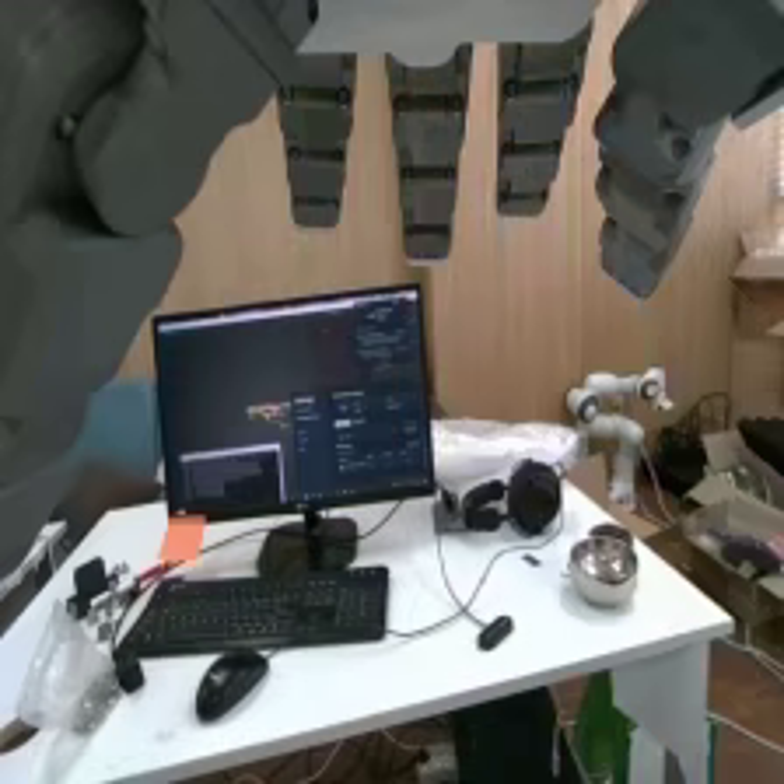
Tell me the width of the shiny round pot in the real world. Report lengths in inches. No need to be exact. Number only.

4

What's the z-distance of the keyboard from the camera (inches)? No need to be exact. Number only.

32

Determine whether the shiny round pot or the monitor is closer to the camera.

shiny round pot

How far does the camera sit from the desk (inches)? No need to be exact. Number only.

30

